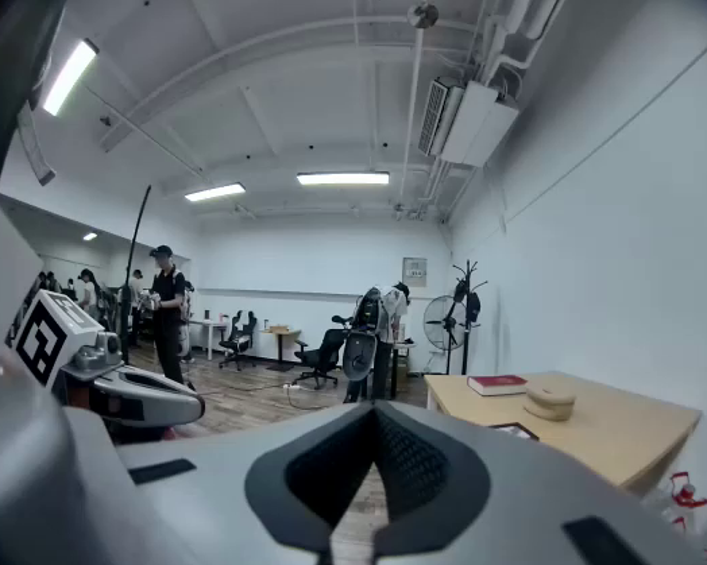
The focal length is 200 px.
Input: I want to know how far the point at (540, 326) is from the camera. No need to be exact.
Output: 118 centimeters.
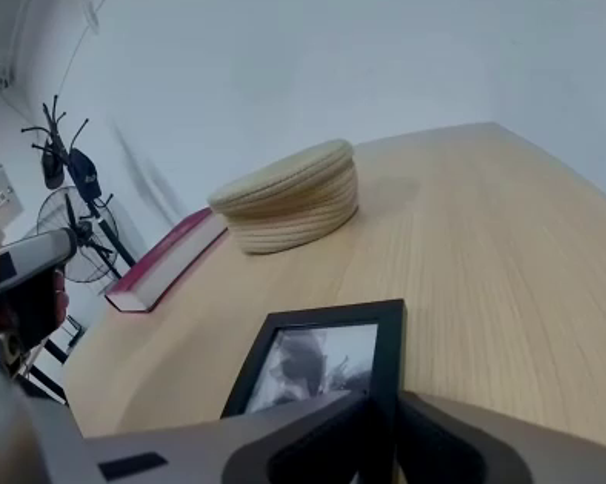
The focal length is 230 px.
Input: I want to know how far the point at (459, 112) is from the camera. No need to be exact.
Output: 62 centimeters.
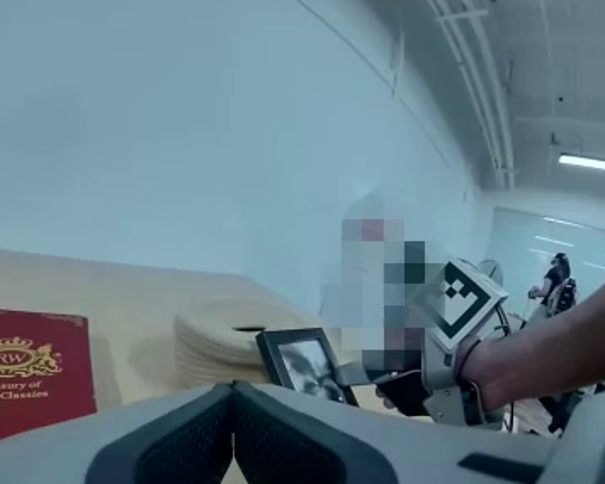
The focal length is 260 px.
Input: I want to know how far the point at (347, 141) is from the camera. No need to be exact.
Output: 142 centimeters.
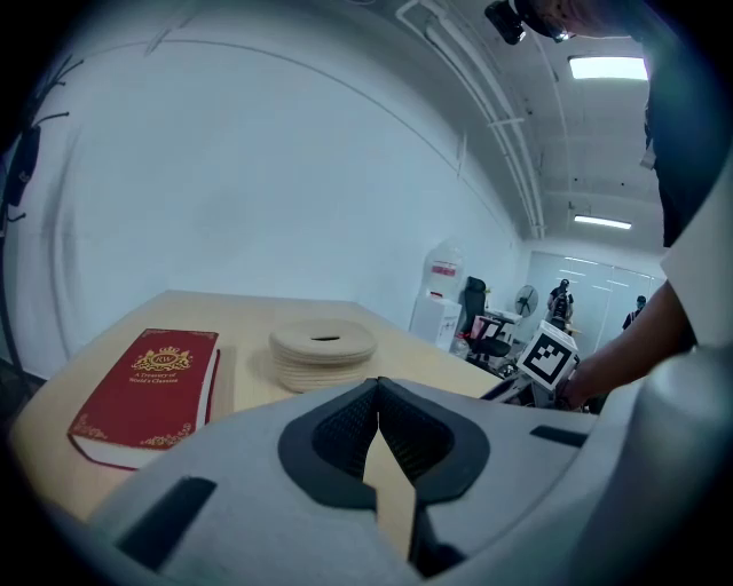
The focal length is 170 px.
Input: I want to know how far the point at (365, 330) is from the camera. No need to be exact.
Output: 39 centimeters.
